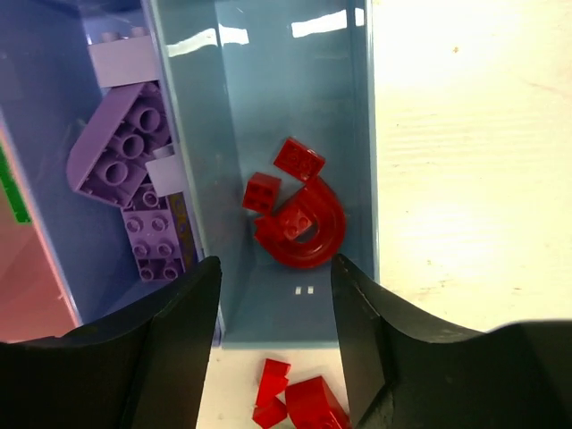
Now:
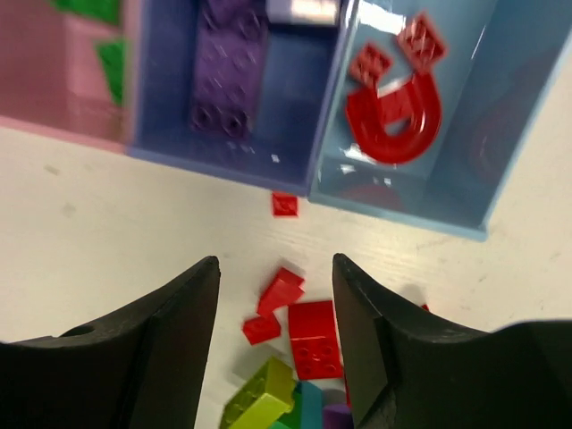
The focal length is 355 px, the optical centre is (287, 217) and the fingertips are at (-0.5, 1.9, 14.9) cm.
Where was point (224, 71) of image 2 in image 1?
[148, 233]
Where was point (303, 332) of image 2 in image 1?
[301, 412]
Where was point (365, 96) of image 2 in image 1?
[268, 219]
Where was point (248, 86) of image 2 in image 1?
[171, 238]
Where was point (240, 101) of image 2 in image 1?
[170, 251]
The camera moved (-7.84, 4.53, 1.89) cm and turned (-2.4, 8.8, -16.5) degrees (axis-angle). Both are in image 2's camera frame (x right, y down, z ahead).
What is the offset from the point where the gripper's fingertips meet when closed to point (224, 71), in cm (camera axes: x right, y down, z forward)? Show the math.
Same point in image 1: (148, 233)
Lens distortion: small
With the camera's turn undone = (148, 233) rotated by (2.4, -8.8, 16.5) degrees = (85, 167)
Disparity in x = 85 - 224 = -139 px
Pixels from centre = 85 - 287 = -202 px
Depth = (focal length * move right - pixels from centre * move ahead) / disparity = (355 * (-7.84) - (-202) * 1.89) / (-139) = (-2783.2 - (-381.78)) / (-139) = -2401.42 / (-139) = 17.3 cm
Right of the camera = (x - centre x) * depth / focal length = (224 - 287) * 17.3 / 355 = -3.1 cm
Down from the camera = (y - centre y) * depth / focal length = (71 - 217) * 17.3 / 355 = -7.1 cm
Offset = (right, down, depth) - fingertips = (-3.1, -7.1, 17.3) - (-0.5, 1.9, 14.9) = (-2.6, -9.0, 2.4) cm
Between the fingers? no
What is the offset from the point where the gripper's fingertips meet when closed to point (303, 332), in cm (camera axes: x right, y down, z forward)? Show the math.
Same point in image 1: (301, 412)
Lens distortion: small
With the camera's turn undone = (301, 412) rotated by (2.4, -8.8, 16.5) degrees = (193, 385)
Disparity in x = 193 - 303 = -110 px
Pixels from centre = 193 - 287 = -94 px
Depth = (focal length * move right - pixels from centre * move ahead) / disparity = (355 * (-7.84) - (-94) * 1.89) / (-110) = (-2783.2 - (-177.66)) / (-110) = -2605.54 / (-110) = 23.7 cm
Right of the camera = (x - centre x) * depth / focal length = (303 - 287) * 23.7 / 355 = 1.1 cm
Down from the camera = (y - centre y) * depth / focal length = (332 - 217) * 23.7 / 355 = 7.7 cm
Offset = (right, down, depth) - fingertips = (1.1, 7.7, 23.7) - (-0.5, 1.9, 14.9) = (1.6, 5.8, 8.8) cm
Between the fingers? no
